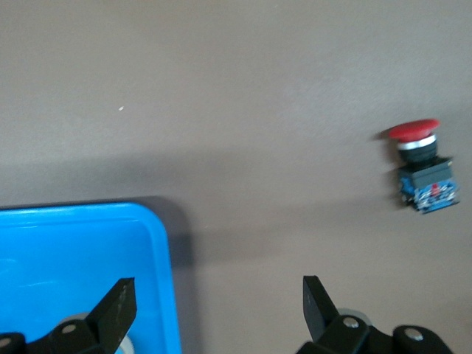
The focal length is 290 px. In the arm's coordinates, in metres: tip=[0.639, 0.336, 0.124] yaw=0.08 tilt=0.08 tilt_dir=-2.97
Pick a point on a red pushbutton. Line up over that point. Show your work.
Red pushbutton: at (420, 166)
Going straight down, the gripper lands at: (236, 221)
Error right in the image ≈ 0.164 m
Error up in the image ≈ 0.057 m
Image right, in the arm's axes = (cos(yaw), sin(yaw)) = (cos(0.08), sin(0.08)) = (0.997, 0.080)
Image up, in the arm's axes = (-sin(yaw), cos(yaw)) = (-0.080, 0.997)
Move = error right · image right + error up · image up = 0.164 · (0.997, 0.080) + 0.057 · (-0.080, 0.997) = (0.159, 0.070) m
Target = tip + move = (0.639, 0.336) + (0.159, 0.070) = (0.798, 0.406) m
Length of the move = √(0.159² + 0.070²) = 0.174 m
Lined up before moving (within 0.02 m)? 0.174 ≥ 0.02, so no
